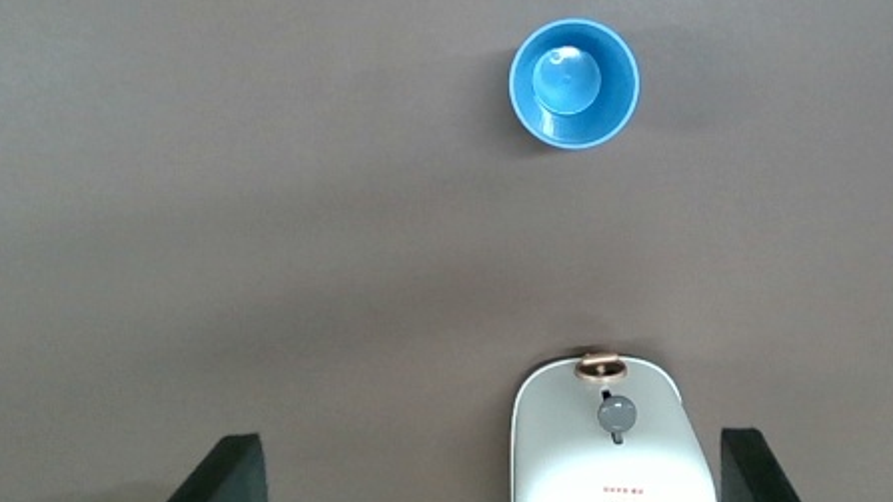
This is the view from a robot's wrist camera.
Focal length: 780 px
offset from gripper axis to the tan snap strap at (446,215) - not visible
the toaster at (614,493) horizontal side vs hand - right
